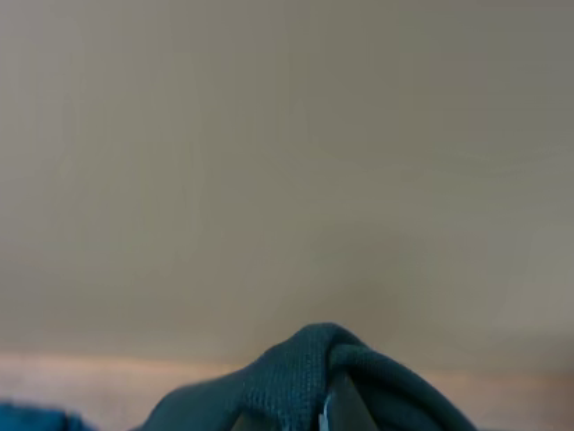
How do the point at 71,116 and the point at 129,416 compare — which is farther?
the point at 129,416

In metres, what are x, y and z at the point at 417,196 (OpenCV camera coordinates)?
(0.139, -0.020, 0.474)

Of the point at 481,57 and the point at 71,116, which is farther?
the point at 71,116

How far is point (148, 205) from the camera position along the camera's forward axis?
1.550ft

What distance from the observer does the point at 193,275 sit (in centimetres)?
54.8

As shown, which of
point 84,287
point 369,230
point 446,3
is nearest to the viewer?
point 446,3

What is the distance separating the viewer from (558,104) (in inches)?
15.98

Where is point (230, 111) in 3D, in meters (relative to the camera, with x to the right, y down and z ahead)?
(-0.050, -0.092, 0.405)

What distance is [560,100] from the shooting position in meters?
0.40

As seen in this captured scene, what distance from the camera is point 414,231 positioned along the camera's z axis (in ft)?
1.67

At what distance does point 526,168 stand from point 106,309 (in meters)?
0.52

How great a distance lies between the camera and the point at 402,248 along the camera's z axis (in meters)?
0.53

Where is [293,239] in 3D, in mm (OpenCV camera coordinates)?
(8, 27, 512)

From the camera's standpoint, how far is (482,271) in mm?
562

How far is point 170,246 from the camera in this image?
20.22 inches

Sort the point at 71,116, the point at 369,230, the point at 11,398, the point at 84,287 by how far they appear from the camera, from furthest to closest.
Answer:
the point at 11,398 → the point at 84,287 → the point at 369,230 → the point at 71,116

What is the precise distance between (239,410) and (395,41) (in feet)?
1.17

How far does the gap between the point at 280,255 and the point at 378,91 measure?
22.4cm

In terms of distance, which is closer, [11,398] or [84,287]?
[84,287]

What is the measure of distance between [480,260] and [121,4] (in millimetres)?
469

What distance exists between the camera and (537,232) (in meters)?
0.52

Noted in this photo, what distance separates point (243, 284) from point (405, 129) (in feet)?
0.90

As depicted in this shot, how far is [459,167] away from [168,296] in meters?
0.38
